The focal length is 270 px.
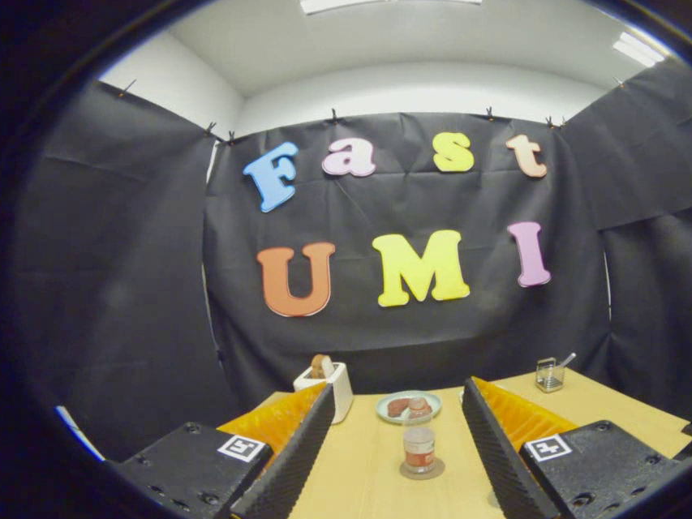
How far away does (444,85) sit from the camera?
1367mm

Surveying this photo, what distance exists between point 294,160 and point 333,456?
4.255 ft

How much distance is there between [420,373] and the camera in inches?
33.54

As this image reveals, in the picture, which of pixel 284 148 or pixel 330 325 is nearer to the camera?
pixel 330 325

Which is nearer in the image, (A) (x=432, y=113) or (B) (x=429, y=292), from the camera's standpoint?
(B) (x=429, y=292)

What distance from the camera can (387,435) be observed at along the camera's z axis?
53.7cm

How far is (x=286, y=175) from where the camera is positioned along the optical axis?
1.156 meters

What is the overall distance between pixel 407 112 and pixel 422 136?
0.239 metres

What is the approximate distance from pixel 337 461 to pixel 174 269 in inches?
36.10

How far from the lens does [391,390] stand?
2.807 feet

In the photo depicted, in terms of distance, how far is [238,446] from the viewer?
6.4 centimetres

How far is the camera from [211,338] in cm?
94.2

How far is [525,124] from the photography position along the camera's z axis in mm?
1065

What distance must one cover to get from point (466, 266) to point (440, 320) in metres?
0.258

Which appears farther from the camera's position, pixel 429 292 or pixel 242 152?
pixel 242 152

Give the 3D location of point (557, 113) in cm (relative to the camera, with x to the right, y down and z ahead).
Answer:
(136.0, -125.1, 112.1)

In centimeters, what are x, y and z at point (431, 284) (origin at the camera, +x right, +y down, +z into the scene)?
(31.2, 10.2, 93.1)

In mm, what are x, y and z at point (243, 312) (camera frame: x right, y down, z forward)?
(-419, 231, 998)

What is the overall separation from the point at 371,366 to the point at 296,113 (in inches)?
71.70

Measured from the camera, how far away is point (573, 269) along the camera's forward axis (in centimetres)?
85.0

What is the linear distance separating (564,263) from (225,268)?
145.0cm
